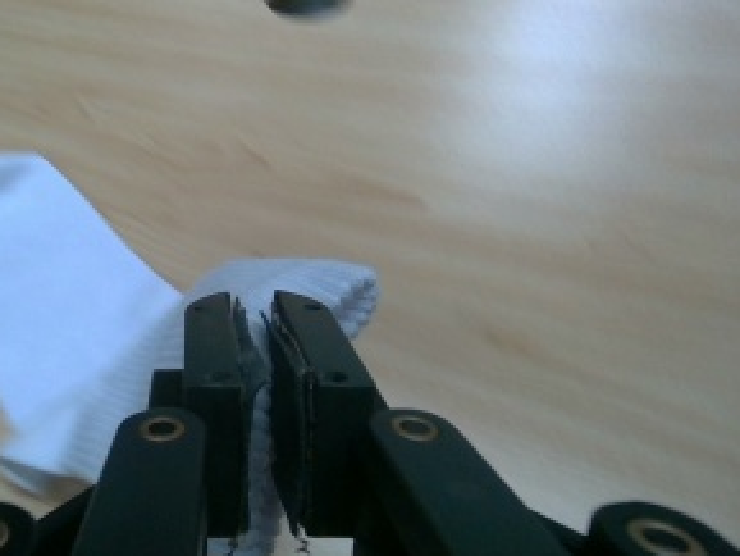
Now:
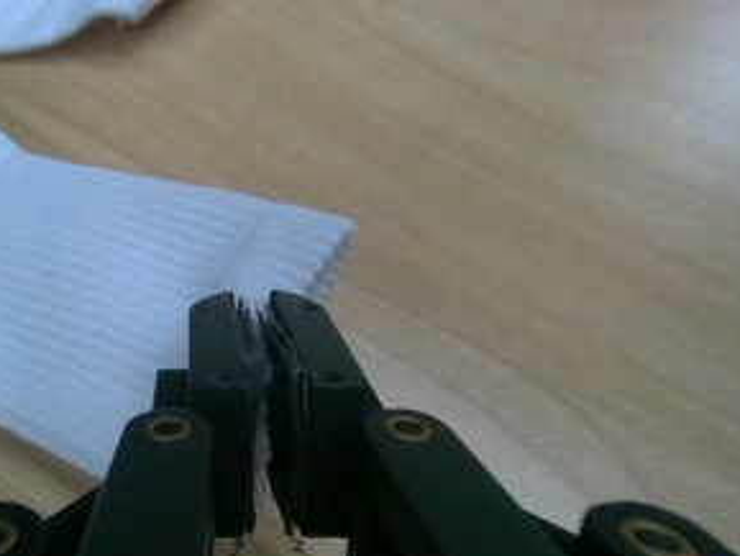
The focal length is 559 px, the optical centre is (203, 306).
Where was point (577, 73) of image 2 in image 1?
[163, 226]
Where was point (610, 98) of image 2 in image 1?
[182, 243]
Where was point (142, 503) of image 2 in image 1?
on the gripper
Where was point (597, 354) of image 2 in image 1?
hidden
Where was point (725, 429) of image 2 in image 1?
hidden
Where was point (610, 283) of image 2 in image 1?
hidden
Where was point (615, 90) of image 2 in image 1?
[185, 236]
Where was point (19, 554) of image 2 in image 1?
on the gripper
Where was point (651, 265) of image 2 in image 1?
hidden
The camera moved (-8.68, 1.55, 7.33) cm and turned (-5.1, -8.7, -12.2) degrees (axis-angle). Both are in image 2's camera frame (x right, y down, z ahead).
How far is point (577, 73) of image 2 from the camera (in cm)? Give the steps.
Same point in image 1: (163, 226)
Lens distortion: small
With the camera's turn undone = (163, 226) rotated by (5.1, 8.7, 12.2) degrees = (271, 177)
Disparity in x = 271 - 577 = -306 px
Pixels from centre = 271 - 203 = 68 px
Depth = (focal length × move right - pixels from centre × move ahead) / disparity = (559 × (-8.68) - 68 × 7.33) / (-306) = (-4852.12 - 498.44) / (-306) = -5350.56 / (-306) = 17.5 cm
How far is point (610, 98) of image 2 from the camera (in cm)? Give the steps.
Same point in image 1: (182, 243)
Lens distortion: small
With the camera's turn undone = (182, 243) rotated by (5.1, 8.7, 12.2) degrees = (286, 198)
Disparity in x = 286 - 610 = -324 px
Pixels from centre = 286 - 203 = 83 px
Depth = (focal length × move right - pixels from centre × move ahead) / disparity = (559 × (-8.68) - 83 × 7.33) / (-324) = (-4852.12 - 608.39) / (-324) = -5460.51 / (-324) = 16.9 cm
